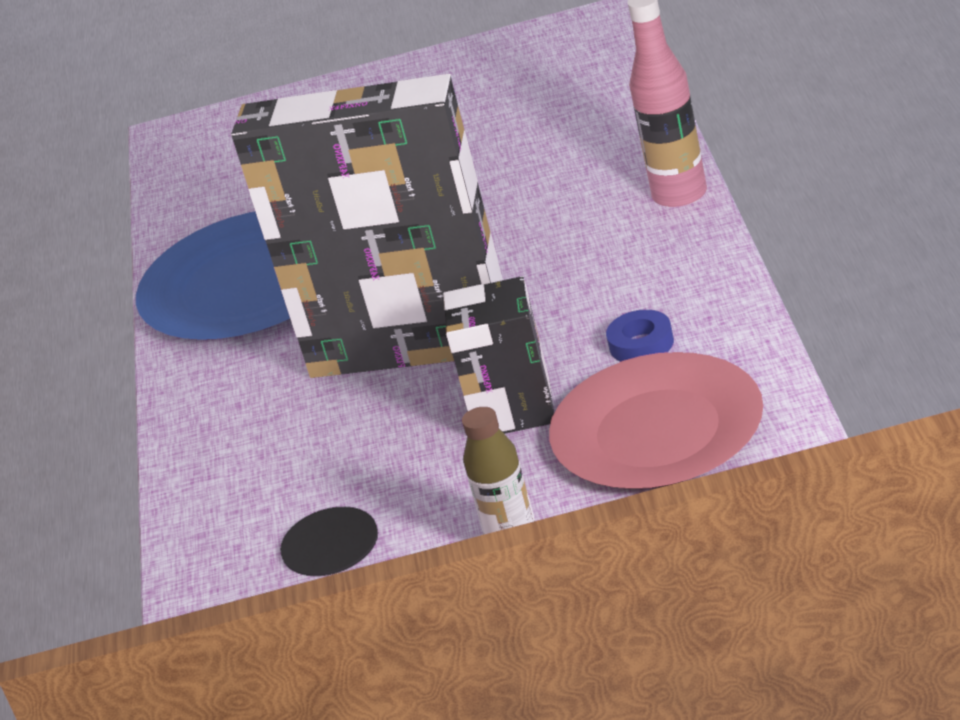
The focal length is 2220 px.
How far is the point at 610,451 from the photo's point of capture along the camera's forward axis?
80.24 inches

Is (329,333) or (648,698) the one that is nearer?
(648,698)

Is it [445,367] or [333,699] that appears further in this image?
[445,367]

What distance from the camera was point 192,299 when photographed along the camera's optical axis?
2407 mm

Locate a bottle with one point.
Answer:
(664,113)

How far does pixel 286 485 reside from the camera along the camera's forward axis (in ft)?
6.921

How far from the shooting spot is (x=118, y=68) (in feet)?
14.411

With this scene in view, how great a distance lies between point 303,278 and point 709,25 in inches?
78.70

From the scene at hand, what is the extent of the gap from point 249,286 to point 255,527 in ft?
1.352

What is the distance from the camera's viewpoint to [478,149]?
254.3 centimetres

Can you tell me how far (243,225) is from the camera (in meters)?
2.496

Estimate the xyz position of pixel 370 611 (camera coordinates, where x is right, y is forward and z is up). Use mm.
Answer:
(-74, 1497, -170)

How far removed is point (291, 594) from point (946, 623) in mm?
468

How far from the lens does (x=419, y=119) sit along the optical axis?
2.049 m

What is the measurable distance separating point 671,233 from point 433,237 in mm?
309

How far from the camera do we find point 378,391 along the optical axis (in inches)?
86.65

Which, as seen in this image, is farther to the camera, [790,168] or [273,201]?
[790,168]

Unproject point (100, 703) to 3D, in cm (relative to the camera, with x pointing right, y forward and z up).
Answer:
(-25.8, 150.8, -23.3)
